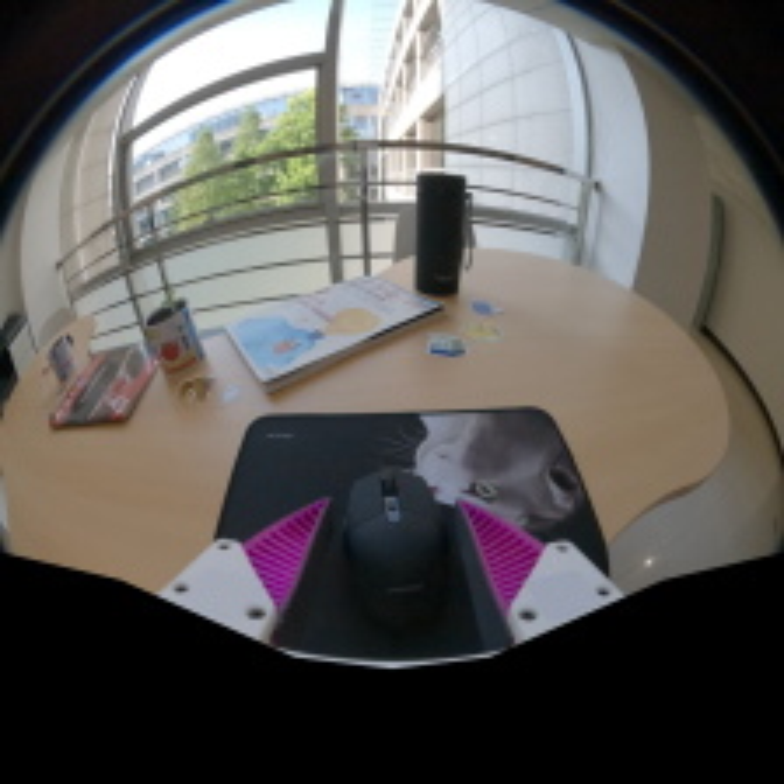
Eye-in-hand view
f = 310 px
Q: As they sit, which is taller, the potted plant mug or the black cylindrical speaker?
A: The black cylindrical speaker is taller.
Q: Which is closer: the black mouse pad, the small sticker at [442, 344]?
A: The black mouse pad, it seems.
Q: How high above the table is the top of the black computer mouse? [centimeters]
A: It reaches 4.5 cm.
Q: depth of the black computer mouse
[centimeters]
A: That's 16.0 cm.
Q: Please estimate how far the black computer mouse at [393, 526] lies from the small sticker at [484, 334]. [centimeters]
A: 31.5 cm
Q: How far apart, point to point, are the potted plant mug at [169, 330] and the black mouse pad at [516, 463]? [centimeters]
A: The distance is about 40.9 cm.
